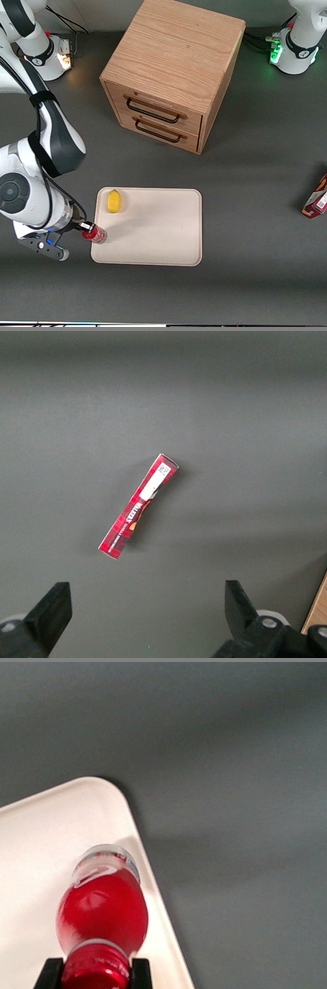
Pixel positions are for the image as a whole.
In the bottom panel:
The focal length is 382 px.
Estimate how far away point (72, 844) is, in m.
0.336
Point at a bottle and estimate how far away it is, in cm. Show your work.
Position in the image: (101, 913)
Edge pixels: (58, 940), (144, 940)
Size in pixels = 144 - 58 = 86 px
Real size ≈ 4.1 cm
Depth = focal length * real size / size in pixels = 382 * 4.1 / 86 = 18.2 cm
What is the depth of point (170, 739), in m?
0.322
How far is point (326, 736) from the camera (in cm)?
31.5
